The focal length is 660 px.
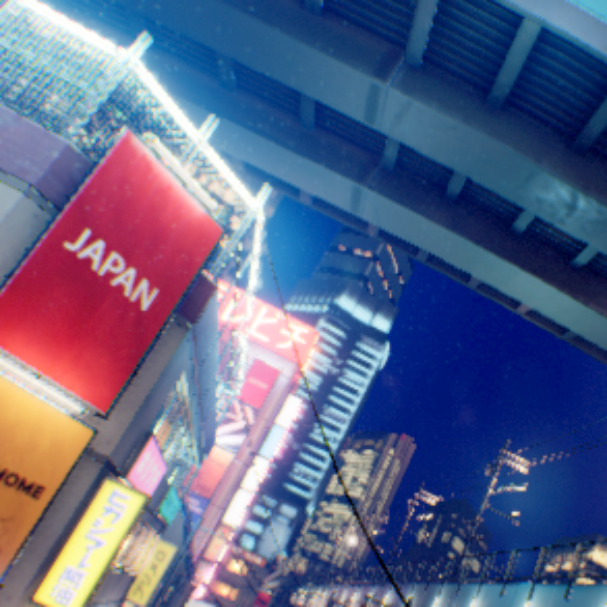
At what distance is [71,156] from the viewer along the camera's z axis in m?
12.3

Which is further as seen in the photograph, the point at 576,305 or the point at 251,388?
the point at 251,388

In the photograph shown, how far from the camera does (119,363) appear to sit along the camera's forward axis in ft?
41.6

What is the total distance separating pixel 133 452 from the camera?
14558 millimetres

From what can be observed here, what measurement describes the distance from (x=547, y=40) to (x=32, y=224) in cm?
1539

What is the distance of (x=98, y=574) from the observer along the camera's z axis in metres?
12.7

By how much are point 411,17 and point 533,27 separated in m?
4.04

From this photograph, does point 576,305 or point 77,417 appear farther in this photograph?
point 576,305

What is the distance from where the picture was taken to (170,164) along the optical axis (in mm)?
13421

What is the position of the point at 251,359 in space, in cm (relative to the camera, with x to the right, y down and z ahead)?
(-446, 572, 6514)

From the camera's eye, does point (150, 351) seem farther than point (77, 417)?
Yes

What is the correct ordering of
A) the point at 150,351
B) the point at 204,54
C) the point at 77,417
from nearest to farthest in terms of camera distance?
the point at 77,417 < the point at 150,351 < the point at 204,54

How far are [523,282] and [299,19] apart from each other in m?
12.6

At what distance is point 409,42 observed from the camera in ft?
71.8

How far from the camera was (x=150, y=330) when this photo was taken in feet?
43.0

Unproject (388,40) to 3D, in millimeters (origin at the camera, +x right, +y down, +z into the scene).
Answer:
(2978, -8353, 22732)

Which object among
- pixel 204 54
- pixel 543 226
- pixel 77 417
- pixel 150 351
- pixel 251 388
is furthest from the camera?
pixel 251 388

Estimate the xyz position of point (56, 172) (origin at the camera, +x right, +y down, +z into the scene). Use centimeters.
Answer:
(-385, -200, 1214)

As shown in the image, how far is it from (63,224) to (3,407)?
3.08 metres

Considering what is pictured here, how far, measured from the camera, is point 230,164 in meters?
33.7

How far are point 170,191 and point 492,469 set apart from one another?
26.0 meters

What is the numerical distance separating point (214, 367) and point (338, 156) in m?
12.2

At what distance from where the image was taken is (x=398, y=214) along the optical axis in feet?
89.2
